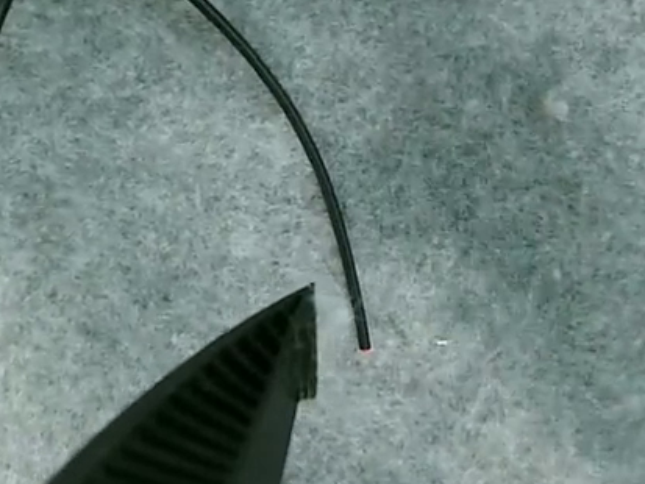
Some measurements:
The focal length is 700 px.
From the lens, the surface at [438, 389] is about 20.2 centimeters away.
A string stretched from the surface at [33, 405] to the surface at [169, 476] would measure 15.1 centimeters.
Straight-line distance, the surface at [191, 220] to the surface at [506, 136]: 9.2 centimeters.
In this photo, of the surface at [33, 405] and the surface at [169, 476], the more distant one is the surface at [33, 405].
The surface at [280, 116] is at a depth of 19.6 centimeters.
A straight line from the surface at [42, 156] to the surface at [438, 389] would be 13.2 centimeters long.
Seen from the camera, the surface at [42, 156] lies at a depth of 20.8 centimeters.
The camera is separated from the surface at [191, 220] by 20.5 centimeters.
